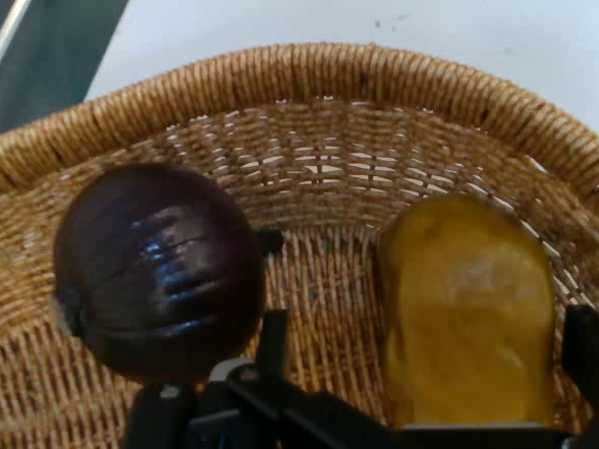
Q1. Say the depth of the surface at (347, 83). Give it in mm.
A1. Its depth is about 213 millimetres.

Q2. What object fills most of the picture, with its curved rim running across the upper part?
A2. A woven wicker basket

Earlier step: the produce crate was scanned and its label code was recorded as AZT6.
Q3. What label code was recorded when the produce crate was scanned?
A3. AZT6

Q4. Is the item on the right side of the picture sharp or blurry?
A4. Blurry

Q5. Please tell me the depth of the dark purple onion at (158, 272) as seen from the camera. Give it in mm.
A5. It's roughly 189 millimetres from the lens.

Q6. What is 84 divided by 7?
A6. 12

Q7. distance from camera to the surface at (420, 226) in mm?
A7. 205 millimetres from the camera.

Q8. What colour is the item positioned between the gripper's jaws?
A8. Yellow

